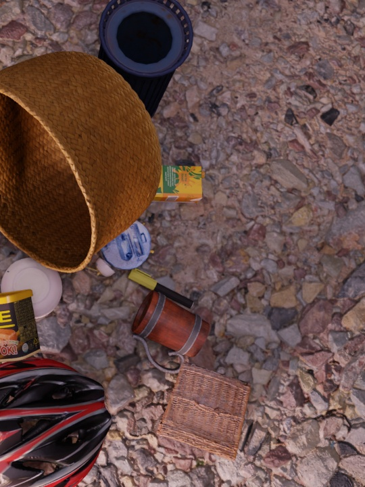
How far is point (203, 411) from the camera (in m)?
0.919
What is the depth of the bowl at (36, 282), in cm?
104.5
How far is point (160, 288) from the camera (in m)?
1.082
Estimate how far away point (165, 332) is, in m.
1.012
